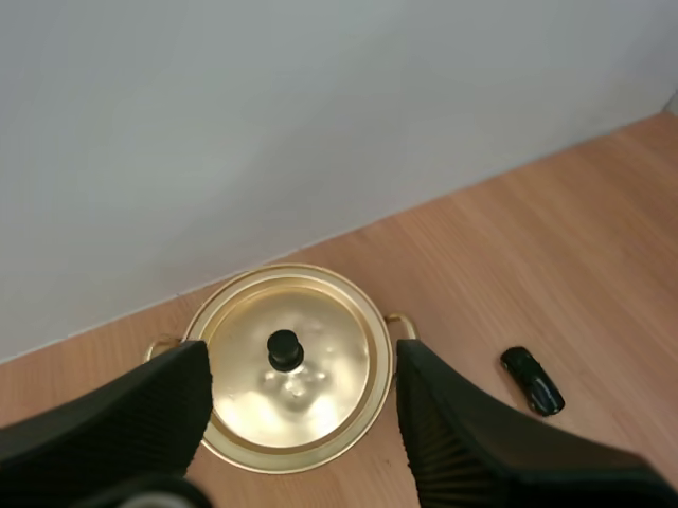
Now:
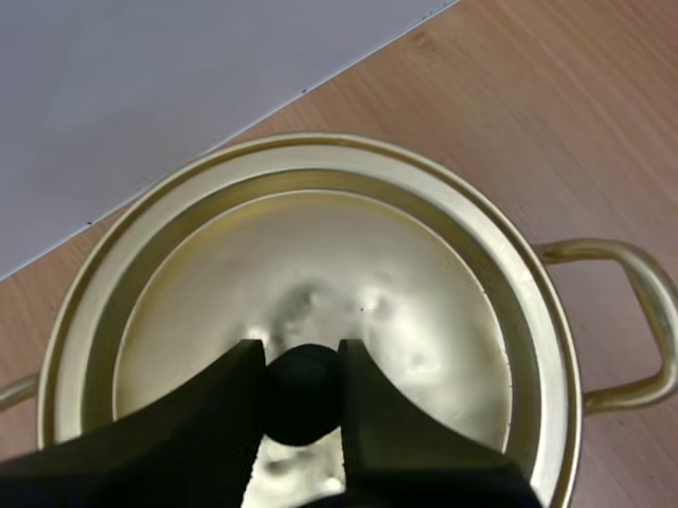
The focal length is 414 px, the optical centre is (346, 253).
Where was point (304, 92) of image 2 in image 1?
[299, 249]
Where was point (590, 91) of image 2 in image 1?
[437, 267]
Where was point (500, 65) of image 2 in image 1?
[396, 250]
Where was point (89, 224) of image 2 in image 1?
[177, 295]
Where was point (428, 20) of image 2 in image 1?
[364, 225]
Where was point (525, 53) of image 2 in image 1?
[409, 246]
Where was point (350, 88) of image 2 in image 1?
[321, 250]
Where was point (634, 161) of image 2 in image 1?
[454, 302]
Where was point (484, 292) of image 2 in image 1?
[356, 329]
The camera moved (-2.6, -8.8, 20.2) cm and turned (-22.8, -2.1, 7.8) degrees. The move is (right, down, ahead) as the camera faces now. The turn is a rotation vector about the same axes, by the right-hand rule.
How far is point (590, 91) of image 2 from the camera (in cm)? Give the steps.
In image 1: (437, 267)
Lens distortion: small
Without the rotation = (437, 267) rotated by (22.8, 2.1, -7.8) degrees = (450, 80)
Disparity in x = 450 - 590 = -140 px
Pixels from centre = 450 - 346 = 104 px
Depth = (focal length * move right - pixels from centre * move ahead) / disparity = (414 * (-2.6) - 104 * 20.2) / (-140) = (-1076.4 - 2100.8) / (-140) = -3177.2 / (-140) = 22.7 cm
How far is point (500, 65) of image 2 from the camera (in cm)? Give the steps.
In image 1: (396, 250)
Lens distortion: small
Without the rotation = (396, 250) rotated by (22.8, 2.1, -7.8) degrees = (404, 67)
Disparity in x = 404 - 500 = -96 px
Pixels from centre = 404 - 346 = 58 px
Depth = (focal length * move right - pixels from centre * move ahead) / disparity = (414 * (-2.6) - 58 * 20.2) / (-96) = (-1076.4 - 1171.6) / (-96) = -2248 / (-96) = 23.4 cm
